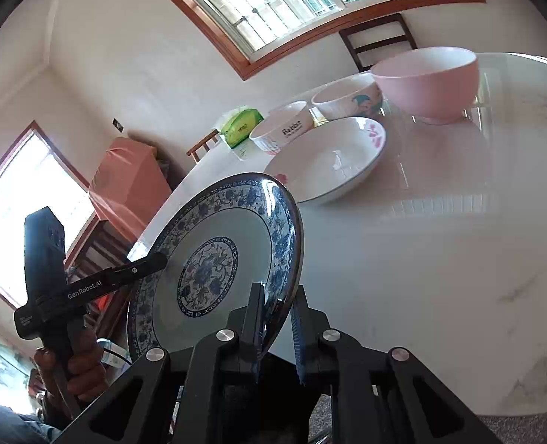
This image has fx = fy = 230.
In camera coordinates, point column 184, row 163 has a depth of 227.2 centimeters.
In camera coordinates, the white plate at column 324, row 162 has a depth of 29.5 centimeters.
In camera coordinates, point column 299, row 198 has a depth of 26.9 centimeters.
